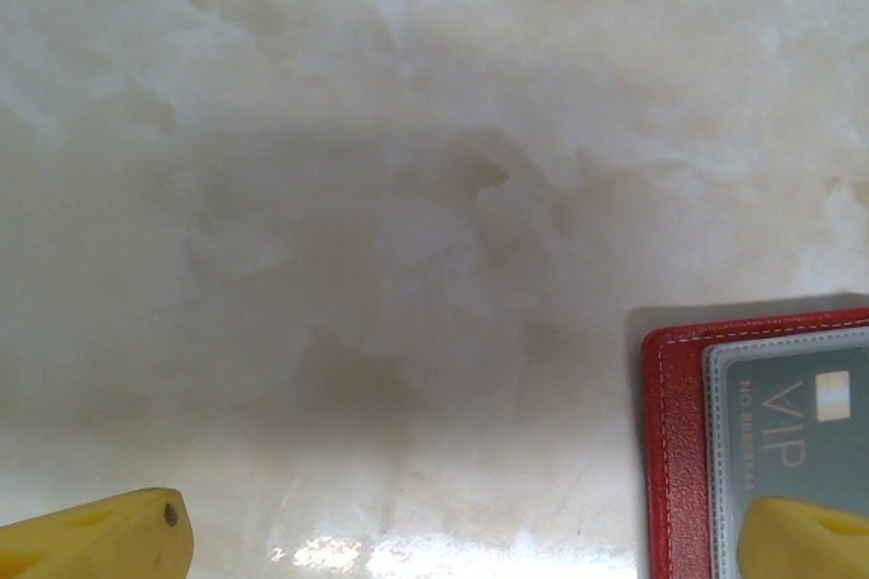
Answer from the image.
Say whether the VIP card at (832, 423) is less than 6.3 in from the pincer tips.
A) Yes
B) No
A) Yes
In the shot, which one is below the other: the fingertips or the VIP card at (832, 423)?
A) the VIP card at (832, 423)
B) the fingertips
B) the fingertips
